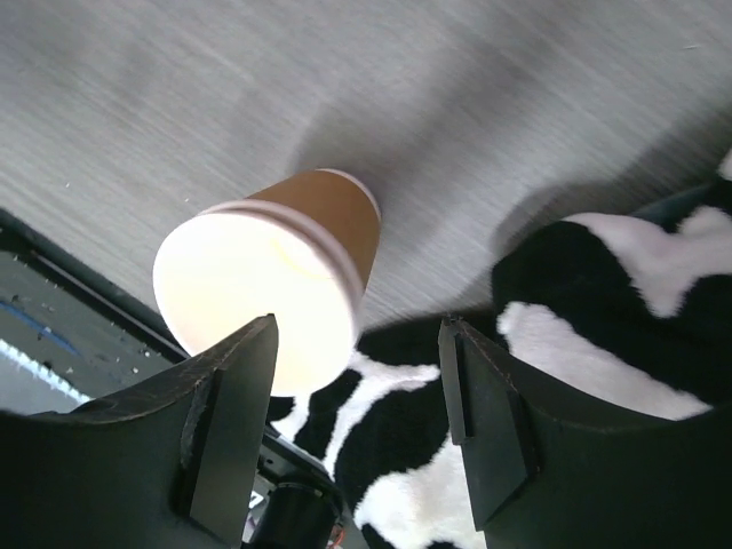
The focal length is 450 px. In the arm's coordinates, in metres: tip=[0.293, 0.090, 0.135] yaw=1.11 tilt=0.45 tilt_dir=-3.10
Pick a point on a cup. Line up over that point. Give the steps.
Cup: at (288, 251)
Spot straight below the gripper: (412, 209)
Gap right in the picture ≈ -0.036 m
Gap up in the picture ≈ 0.011 m (measured parallel to the ground, though from here the point appears below the landing spot)
Picture right, in the arm's axes = (cos(yaw), sin(yaw)) = (cos(1.11), sin(1.11)) = (0.445, 0.896)
Picture up, in the arm's axes = (-sin(yaw), cos(yaw)) = (-0.896, 0.445)
Move = gap right * picture right + gap up * picture up = -0.036 * (0.445, 0.896) + 0.011 * (-0.896, 0.445) = (-0.026, -0.027) m
New position = tip + move = (0.293, 0.090) + (-0.026, -0.027) = (0.267, 0.063) m
Length of the move = sqrt((-0.026)^2 + (-0.027)^2) = 0.037 m
Lined up to begin with (within 0.02 m)? 0.037 >= 0.02, so no
